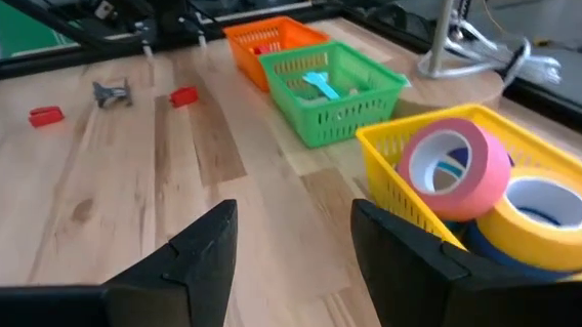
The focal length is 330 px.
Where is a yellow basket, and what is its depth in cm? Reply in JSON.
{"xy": [382, 137], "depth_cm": 26.5}
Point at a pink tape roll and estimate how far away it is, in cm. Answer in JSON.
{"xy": [467, 199], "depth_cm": 18.4}
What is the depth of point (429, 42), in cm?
51.3
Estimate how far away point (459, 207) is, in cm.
18.8
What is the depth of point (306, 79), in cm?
37.7
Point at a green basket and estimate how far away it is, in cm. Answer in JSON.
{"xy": [326, 120], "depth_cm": 32.0}
